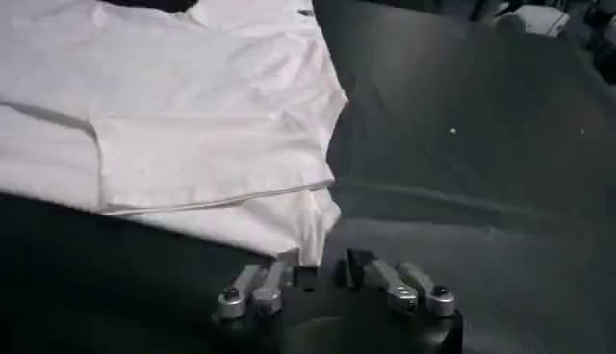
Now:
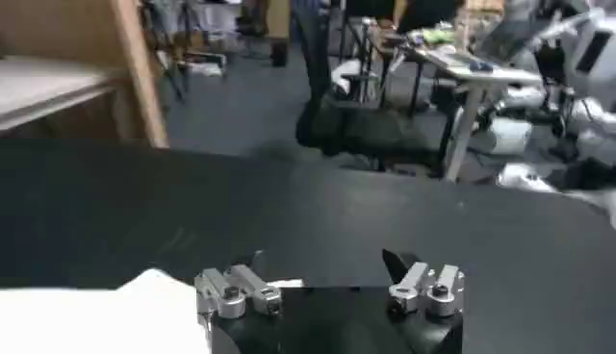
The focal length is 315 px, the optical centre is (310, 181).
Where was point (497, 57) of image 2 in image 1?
out of view
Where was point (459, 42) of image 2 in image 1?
out of view
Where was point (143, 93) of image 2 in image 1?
out of view
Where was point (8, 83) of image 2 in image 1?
out of view
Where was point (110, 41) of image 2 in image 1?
out of view
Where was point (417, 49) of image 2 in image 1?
out of view
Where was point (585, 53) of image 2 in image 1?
out of view
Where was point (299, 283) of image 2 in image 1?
[333, 75]
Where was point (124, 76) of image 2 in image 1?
out of view
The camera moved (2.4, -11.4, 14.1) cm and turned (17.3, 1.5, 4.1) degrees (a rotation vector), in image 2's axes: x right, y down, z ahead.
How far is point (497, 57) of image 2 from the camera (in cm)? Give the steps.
In image 1: out of view, so can't triangulate
Estimated depth ≈ 148.4 cm
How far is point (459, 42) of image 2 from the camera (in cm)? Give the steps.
In image 1: out of view, so can't triangulate
Estimated depth ≈ 190.0 cm
